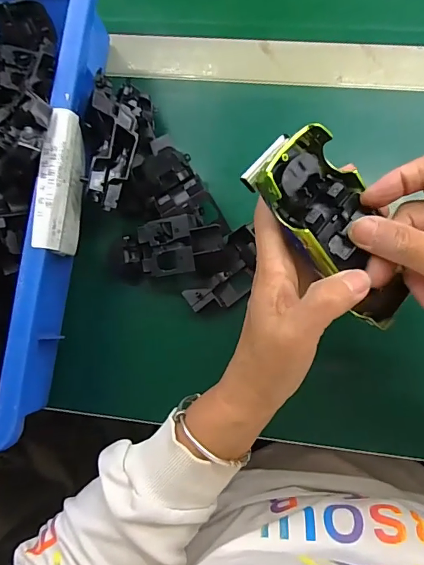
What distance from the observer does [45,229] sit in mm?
301

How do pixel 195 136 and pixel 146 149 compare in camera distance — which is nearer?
pixel 146 149

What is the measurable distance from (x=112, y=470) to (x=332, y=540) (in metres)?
0.160

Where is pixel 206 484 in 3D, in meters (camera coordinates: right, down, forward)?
(-0.003, 0.135, 0.280)

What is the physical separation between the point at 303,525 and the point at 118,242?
261mm

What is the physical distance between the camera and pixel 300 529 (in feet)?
0.959

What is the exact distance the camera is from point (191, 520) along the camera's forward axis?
289 mm

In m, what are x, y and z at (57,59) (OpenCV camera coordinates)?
(-0.112, -0.163, 0.316)

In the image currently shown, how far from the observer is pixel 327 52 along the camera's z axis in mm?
361

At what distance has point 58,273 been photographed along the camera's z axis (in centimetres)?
34.1

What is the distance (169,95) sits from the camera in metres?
0.488

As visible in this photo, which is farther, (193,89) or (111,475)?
(193,89)

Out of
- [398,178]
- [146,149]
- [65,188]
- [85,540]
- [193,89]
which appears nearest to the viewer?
[398,178]

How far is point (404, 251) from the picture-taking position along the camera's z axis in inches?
8.74

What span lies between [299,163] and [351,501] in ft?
0.827

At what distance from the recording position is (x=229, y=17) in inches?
16.04

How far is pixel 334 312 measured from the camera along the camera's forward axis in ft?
0.715

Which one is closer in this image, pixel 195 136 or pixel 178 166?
pixel 178 166

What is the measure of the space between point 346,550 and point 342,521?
0.019 m

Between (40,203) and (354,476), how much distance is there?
0.343m

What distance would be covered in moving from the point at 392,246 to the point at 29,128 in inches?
10.07

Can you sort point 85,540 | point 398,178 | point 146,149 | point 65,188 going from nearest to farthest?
1. point 398,178
2. point 85,540
3. point 65,188
4. point 146,149

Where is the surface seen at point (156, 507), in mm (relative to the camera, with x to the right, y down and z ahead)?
(-36, 146, 274)
